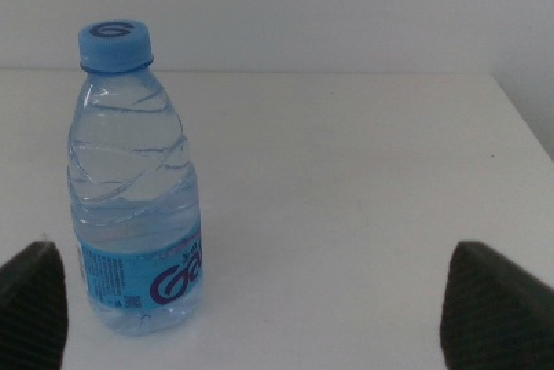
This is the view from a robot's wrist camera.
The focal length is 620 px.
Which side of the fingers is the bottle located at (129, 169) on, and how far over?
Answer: 1.9 inches to the left
